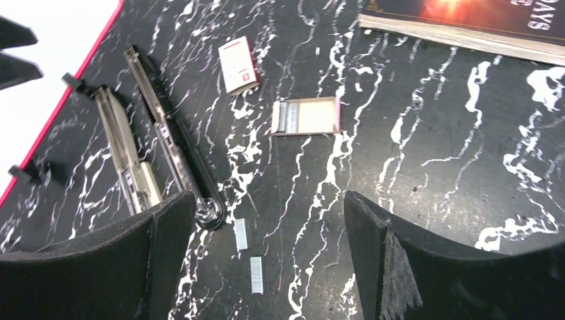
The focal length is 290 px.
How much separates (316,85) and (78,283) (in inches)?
11.91

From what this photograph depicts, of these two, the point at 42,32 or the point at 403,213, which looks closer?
the point at 403,213

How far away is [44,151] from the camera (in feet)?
1.534

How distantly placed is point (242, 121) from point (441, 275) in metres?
0.312

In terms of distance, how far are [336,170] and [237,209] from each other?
121mm

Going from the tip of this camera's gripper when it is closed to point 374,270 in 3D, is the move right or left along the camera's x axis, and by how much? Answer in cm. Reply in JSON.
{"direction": "right", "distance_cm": 4.1}

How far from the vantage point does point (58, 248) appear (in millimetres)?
77

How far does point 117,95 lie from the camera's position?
437mm

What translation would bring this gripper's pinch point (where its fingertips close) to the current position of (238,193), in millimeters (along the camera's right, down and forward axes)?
(-44, 18, 186)

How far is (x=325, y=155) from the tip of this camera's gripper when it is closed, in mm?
172

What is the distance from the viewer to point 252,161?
338 millimetres

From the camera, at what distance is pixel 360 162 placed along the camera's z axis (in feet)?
0.972

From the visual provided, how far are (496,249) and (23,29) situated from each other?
47.0 centimetres

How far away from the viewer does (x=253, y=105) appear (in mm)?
353

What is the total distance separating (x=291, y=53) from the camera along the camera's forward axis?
0.350m

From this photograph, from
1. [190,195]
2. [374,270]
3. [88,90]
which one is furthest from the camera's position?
[88,90]

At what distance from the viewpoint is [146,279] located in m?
0.098

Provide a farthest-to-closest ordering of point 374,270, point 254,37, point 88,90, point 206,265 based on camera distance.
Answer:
point 88,90, point 254,37, point 206,265, point 374,270

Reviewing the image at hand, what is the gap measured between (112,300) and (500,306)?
0.294 ft

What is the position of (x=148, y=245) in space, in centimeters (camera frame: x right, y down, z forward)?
(-4.6, 2.9, 9.9)

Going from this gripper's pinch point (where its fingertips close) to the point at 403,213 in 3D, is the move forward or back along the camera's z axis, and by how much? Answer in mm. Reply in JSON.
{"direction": "forward", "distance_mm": 124}

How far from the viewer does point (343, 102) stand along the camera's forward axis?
1.036 feet

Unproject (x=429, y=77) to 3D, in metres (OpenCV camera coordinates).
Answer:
(0.149, -0.087, 0.291)

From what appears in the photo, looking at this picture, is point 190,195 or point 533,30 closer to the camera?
point 190,195

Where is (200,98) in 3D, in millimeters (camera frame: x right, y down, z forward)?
(-109, -86, 382)

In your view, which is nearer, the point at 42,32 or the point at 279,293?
the point at 279,293

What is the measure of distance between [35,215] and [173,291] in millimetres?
465
